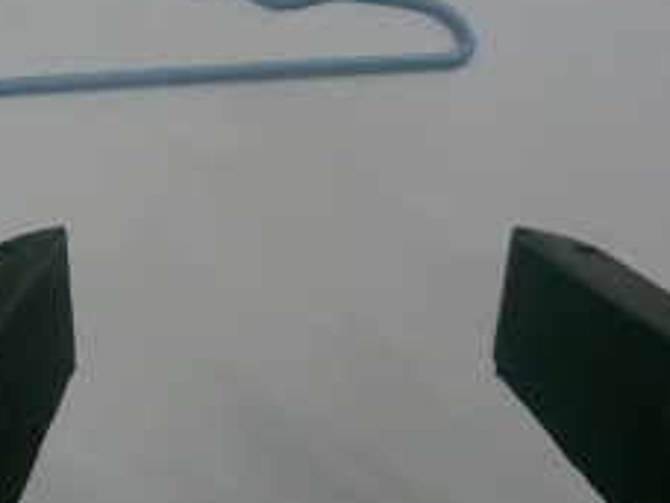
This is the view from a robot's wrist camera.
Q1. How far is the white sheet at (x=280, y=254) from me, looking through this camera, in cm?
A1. Somewhere near 18.4 cm.

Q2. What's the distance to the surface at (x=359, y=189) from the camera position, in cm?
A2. 19.7 cm, roughly.

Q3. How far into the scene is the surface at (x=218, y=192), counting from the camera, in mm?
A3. Close to 192 mm.

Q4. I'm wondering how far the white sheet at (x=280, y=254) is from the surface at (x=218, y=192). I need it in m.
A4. approx 0.029 m

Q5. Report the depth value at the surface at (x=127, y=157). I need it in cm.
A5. I'd estimate 19.6 cm.

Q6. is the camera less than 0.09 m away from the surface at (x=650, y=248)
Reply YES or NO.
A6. NO

